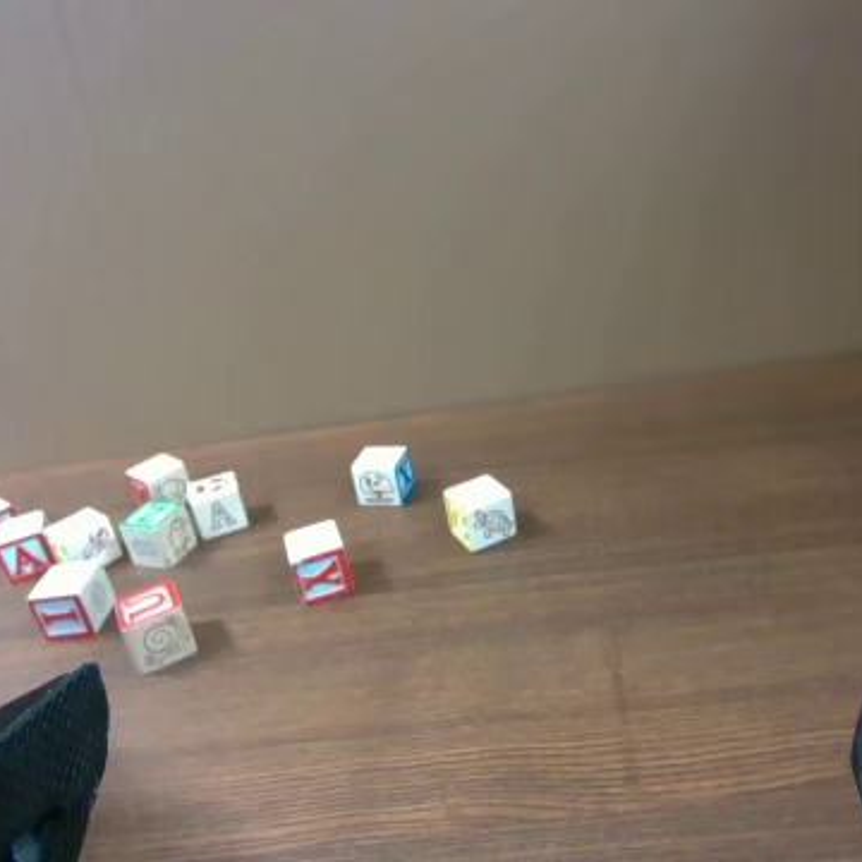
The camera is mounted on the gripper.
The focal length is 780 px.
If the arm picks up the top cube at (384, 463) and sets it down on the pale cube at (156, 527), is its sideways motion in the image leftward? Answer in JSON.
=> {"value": "yes"}
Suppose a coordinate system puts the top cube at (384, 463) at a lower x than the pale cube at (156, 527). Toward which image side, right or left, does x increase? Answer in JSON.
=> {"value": "left"}
